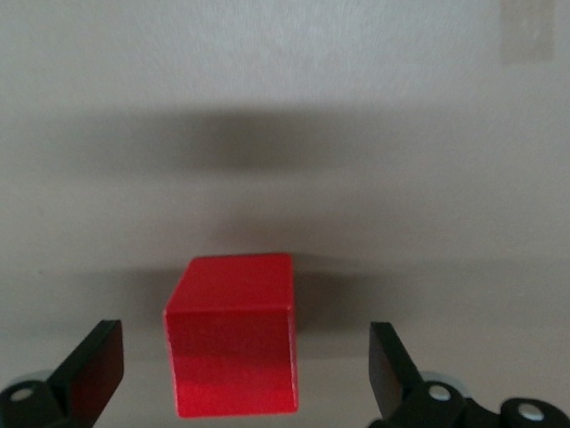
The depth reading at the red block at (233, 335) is 0.164 m.
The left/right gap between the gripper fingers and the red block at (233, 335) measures 0.006 m left.
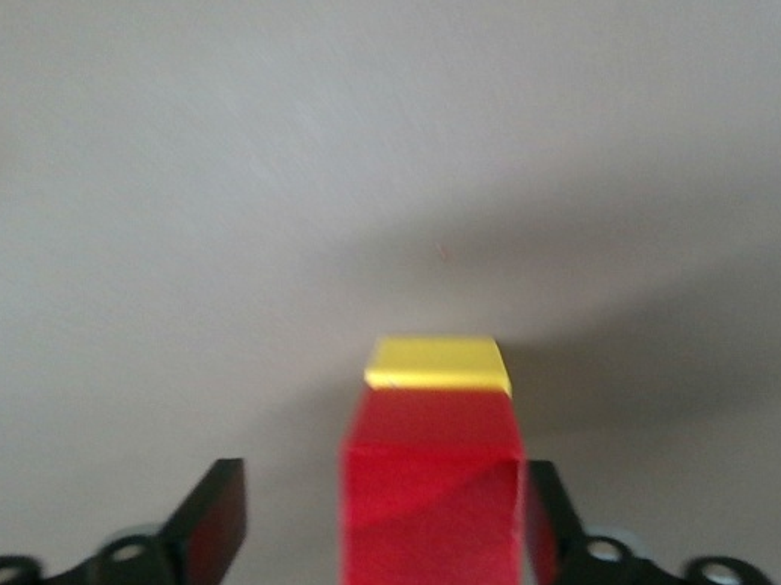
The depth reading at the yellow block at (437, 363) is 0.232 m.
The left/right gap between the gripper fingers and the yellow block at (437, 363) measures 0.016 m right.
